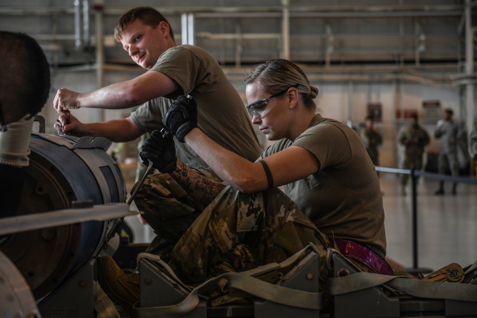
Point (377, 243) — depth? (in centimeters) 179
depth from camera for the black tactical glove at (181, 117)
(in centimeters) 176
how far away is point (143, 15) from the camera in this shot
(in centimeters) 225
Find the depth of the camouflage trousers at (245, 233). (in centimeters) 170
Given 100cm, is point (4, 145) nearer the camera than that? No
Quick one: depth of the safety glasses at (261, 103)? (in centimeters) 183
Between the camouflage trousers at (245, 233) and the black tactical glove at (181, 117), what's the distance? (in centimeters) 36
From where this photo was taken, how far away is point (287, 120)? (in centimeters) 185
